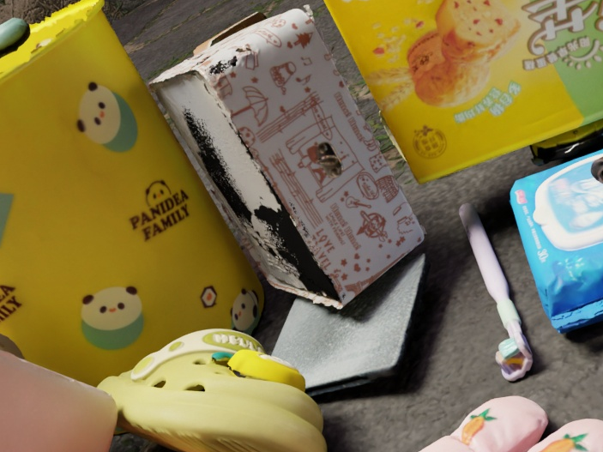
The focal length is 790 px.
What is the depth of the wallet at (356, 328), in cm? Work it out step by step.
Edges: (271, 354), (416, 301)
True size across the view ≈ 10.2 cm
Size in the image = sqrt((416 - 271)^2 + (354 - 301)^2) = 154 px
Distance from the camera = focal length * true size / size in the image = 790 * 10.2 / 154 = 52.3 cm
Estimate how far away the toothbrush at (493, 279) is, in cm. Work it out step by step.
Edges: (472, 205), (516, 381)
True size across the view ≈ 11.8 cm
Size in the image = sqrt((516 - 472)^2 + (381 - 205)^2) = 181 px
Distance from the camera = focal length * true size / size in the image = 790 * 11.8 / 181 = 51.5 cm
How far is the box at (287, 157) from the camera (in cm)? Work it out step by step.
Edges: (218, 40), (359, 294)
True size across the view ≈ 21.6 cm
Size in the image = sqrt((359 - 218)^2 + (294 - 40)^2) = 291 px
Distance from the camera = focal length * true size / size in the image = 790 * 21.6 / 291 = 58.6 cm
